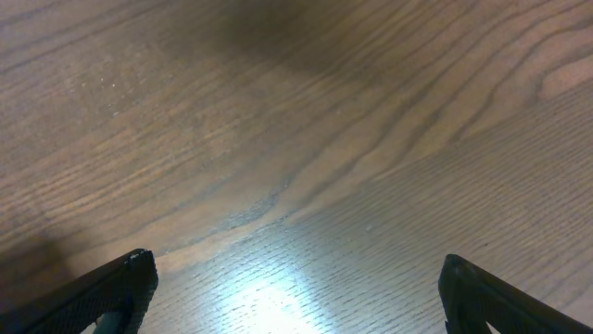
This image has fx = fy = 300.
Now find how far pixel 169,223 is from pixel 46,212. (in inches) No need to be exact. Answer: 4 inches
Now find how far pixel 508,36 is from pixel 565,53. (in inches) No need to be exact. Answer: 2 inches
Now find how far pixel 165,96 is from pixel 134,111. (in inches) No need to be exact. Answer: 1 inch
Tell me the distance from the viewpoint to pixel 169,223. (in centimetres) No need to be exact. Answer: 23 centimetres
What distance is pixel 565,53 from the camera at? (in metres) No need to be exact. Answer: 0.23 metres
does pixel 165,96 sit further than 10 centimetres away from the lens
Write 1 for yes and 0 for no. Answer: 1
